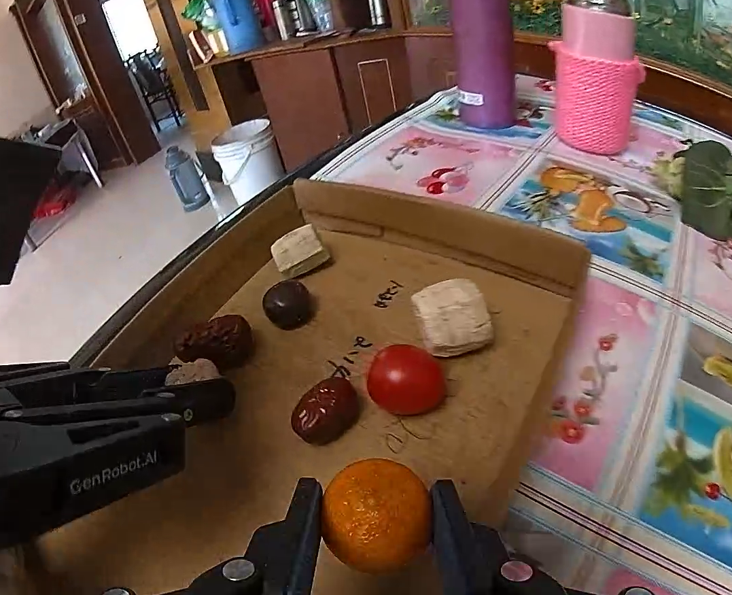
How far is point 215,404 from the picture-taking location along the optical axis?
0.575 feet

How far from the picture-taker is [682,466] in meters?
0.137

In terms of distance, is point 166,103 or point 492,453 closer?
point 492,453

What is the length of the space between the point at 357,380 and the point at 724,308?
23.5 centimetres

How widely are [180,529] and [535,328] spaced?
200mm

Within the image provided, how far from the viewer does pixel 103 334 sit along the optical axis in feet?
0.887

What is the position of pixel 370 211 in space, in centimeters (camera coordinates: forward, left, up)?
(26.7, -0.3, 5.6)

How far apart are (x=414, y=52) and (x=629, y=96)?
1.154 meters

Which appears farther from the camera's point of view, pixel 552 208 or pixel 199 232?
pixel 199 232

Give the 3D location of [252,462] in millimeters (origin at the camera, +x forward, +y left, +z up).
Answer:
(174, 52, -73)

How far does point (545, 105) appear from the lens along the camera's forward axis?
1.447 feet

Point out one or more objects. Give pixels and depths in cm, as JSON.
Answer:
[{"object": "purple flask", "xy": [478, 30], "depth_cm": 34.0}, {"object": "pink knitted jar", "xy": [594, 91], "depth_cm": 30.3}, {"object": "orange", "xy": [376, 516], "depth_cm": 9.5}]

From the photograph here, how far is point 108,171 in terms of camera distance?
337.5 centimetres

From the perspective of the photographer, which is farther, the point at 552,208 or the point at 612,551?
the point at 552,208

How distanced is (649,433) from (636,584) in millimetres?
70

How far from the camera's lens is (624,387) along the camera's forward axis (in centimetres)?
17.2

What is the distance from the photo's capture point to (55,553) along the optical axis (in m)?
0.149

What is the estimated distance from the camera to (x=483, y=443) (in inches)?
6.46
